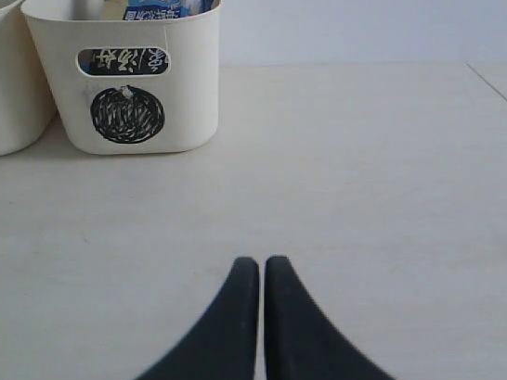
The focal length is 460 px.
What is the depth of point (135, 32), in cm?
38.4
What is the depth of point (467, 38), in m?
0.656
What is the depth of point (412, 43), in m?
0.657
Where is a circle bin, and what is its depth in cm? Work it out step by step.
Position in the image: (190, 82)
Opposite edges: (41, 58), (218, 58)
Size in pixels = 218 − 41 = 177 px
Actual size ≈ 15.6 cm
Distance from the camera = focal length × actual size ÷ size in pixels = 460 × 15.6 ÷ 177 = 40.5 cm
